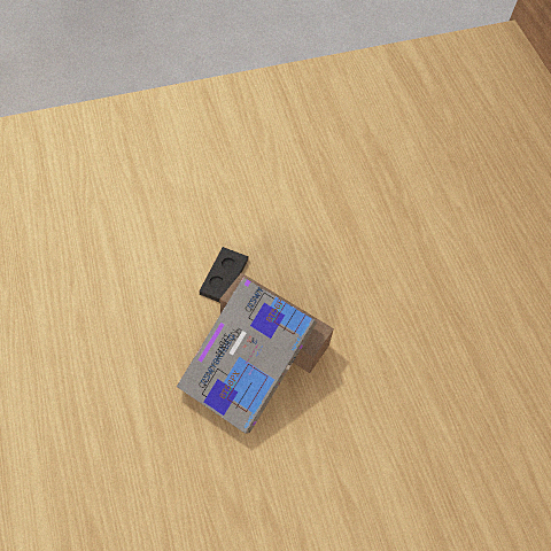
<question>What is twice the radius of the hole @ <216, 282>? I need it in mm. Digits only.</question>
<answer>17</answer>
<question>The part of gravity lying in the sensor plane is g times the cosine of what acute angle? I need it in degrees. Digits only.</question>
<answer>60</answer>
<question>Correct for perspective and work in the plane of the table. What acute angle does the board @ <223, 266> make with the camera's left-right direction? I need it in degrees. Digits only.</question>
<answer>68</answer>
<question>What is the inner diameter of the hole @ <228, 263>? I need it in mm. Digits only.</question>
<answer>17</answer>
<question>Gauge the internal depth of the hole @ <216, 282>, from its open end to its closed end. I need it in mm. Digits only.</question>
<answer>4</answer>
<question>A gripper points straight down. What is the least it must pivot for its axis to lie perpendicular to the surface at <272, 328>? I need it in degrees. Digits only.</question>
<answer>25</answer>
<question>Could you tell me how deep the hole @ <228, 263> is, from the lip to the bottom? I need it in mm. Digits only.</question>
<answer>5</answer>
